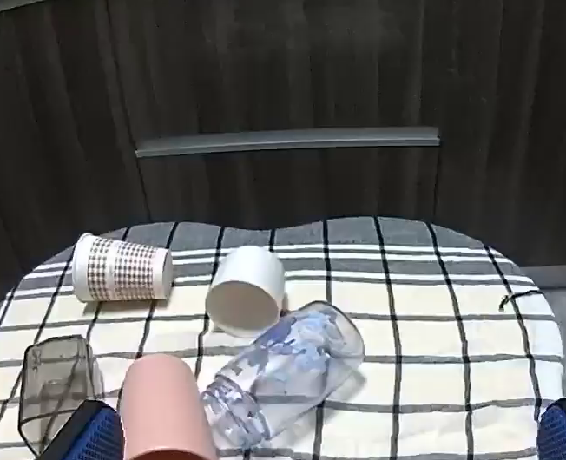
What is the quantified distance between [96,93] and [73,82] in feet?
0.176

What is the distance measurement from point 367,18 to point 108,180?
0.608 meters

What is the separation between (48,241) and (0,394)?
2.592 ft

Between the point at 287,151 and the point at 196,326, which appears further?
the point at 287,151

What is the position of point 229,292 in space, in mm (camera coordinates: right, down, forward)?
(-47, 54, 467)

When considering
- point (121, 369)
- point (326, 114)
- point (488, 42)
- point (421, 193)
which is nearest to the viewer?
point (121, 369)

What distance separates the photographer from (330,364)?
39.2cm

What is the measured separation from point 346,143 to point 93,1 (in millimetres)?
547

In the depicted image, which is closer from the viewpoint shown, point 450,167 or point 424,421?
point 424,421

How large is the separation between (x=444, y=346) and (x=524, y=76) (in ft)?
2.147

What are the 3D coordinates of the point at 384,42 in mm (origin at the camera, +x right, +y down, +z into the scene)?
(172, -331, 887)

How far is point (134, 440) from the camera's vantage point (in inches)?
12.77

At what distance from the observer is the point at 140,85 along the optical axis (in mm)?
959

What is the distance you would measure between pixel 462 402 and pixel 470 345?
67 mm

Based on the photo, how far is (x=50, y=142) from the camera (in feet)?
3.385

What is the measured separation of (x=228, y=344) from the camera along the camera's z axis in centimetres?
48.1

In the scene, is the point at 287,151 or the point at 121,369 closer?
the point at 121,369

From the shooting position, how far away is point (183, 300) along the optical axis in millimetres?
544

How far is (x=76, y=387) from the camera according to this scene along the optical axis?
0.385 meters

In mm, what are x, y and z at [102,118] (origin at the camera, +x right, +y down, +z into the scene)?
(-356, -220, 999)

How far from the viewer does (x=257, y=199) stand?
42.46 inches

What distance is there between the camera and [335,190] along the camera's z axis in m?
1.057

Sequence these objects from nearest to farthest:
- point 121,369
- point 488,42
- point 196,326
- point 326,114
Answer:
point 121,369, point 196,326, point 488,42, point 326,114
